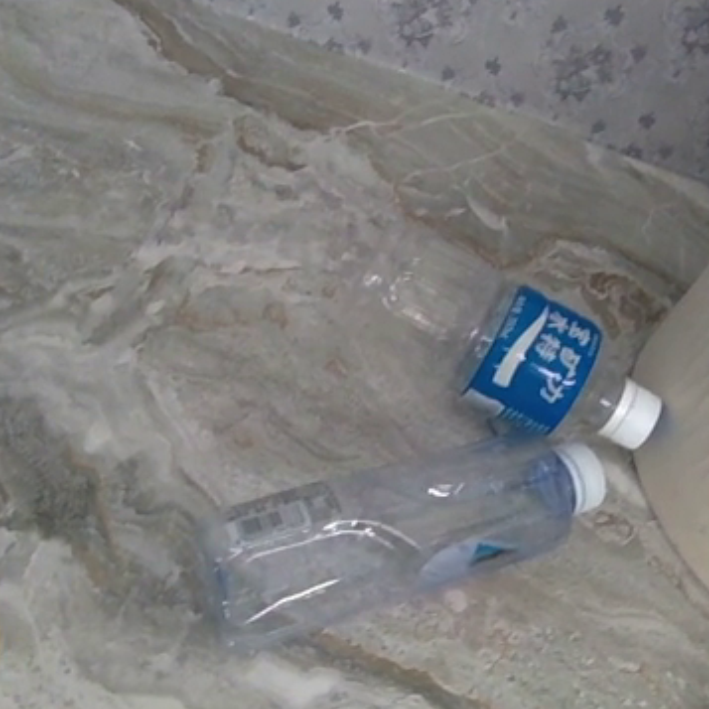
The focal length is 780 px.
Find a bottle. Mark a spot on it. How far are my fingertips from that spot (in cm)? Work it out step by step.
Where the fingertips would meet: pixel (378, 618), depth ≈ 9.3 cm
Bottle: pixel (314, 553), depth ≈ 29.5 cm
Ahead = object depth - fingertip depth = 29.5 - 9.3 = 20.2 cm
Right of the fingertips ≈ -2.1 cm
Down from the fingertips ≈ 5.1 cm
Straight-line distance = √(ahead² + right² + down²) = √(20.2² + (-2.1)² + 5.1²) = 20.9 cm
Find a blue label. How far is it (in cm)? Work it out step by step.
Location: (531, 374)
Edge pixels: (507, 419), (566, 309)
Size in pixels = √((566 - 507)² + (419 - 309)²) = 125 px
Physical size ≈ 5.9 cm
Distance from the camera = focal length · physical size / size in pixels = 780 · 5.9 / 125 = 36.8 cm
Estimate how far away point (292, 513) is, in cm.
29.9
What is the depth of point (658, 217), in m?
0.520
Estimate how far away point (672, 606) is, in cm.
37.1
